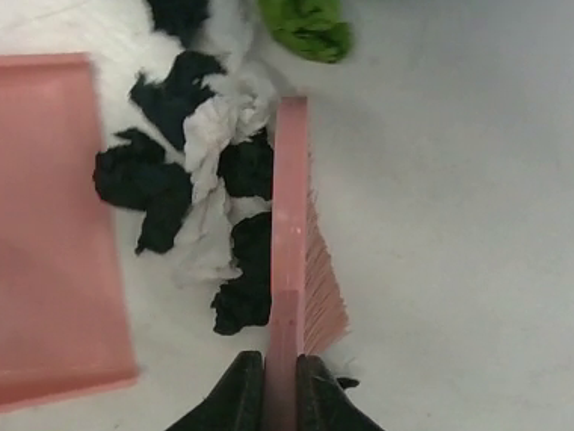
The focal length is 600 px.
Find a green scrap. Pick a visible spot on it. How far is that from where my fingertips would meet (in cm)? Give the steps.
Where the fingertips would meet: pixel (279, 369), depth ≈ 14.9 cm
Green scrap: pixel (299, 9), depth ≈ 23.3 cm
Ahead = object depth - fingertip depth = 23.3 - 14.9 = 8.4 cm
Right of the fingertips ≈ 0.6 cm
Down from the fingertips ≈ -13.1 cm
Straight-line distance = √(ahead² + right² + down²) = √(8.4² + 0.6² + (-13.1)²) = 15.6 cm
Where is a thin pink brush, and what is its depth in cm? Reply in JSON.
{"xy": [296, 251], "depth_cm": 14.1}
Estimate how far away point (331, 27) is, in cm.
23.9
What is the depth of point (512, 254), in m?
0.304
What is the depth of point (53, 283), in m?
0.265
